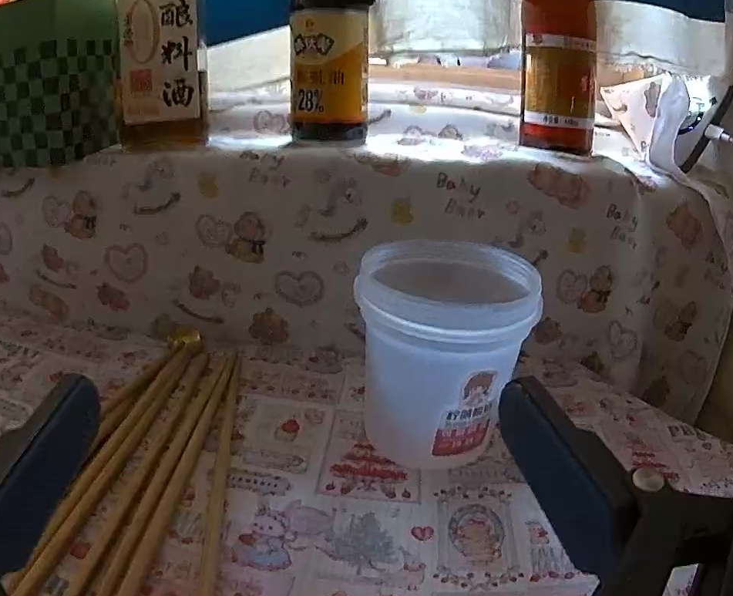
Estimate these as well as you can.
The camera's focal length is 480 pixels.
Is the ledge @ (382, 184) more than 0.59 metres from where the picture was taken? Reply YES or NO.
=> NO
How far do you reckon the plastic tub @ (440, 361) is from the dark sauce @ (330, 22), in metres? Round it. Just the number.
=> 0.24
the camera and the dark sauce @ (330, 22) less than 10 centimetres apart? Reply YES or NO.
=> NO
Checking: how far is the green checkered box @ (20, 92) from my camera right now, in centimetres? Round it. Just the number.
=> 25
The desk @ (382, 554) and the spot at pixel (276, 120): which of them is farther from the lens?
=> spot at pixel (276, 120)
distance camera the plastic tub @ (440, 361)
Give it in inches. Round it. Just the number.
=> 8
